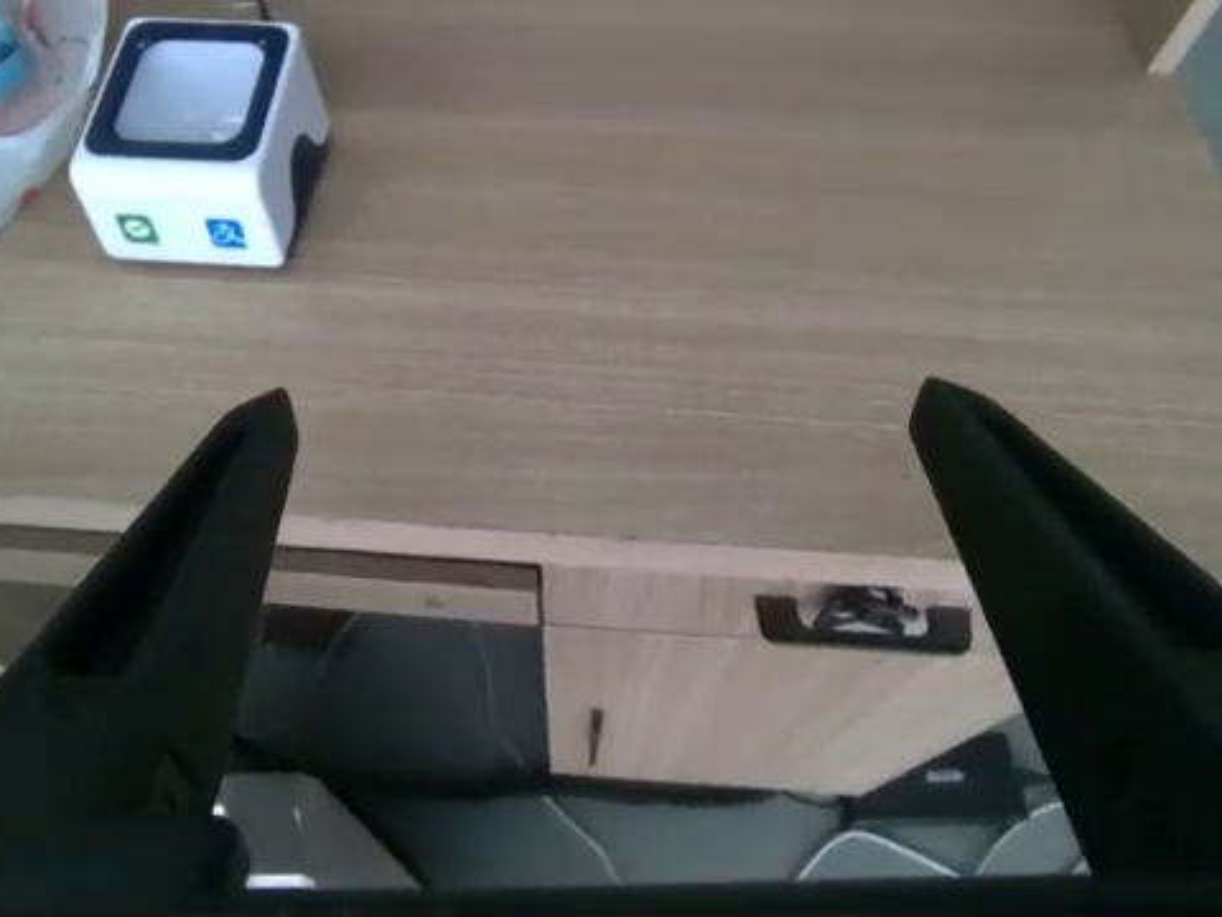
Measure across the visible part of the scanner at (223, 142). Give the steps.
Actual span ≈ 11.7 cm
Edges: (81, 134), (323, 148)
Span in pixels = sqrt((323 - 81)^2 + (148 - 134)^2) = 242 px
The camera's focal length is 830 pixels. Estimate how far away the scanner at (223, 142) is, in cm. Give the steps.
Distance = focal length * actual span / span in pixels = 830 * 11.7 / 242 = 40.1 cm
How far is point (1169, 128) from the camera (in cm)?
49.0
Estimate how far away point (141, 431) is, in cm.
38.0
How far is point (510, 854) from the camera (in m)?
0.954
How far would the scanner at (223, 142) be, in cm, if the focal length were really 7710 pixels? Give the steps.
Distance = focal length * actual span / span in pixels = 7710 * 11.7 / 242 = 372.8 cm
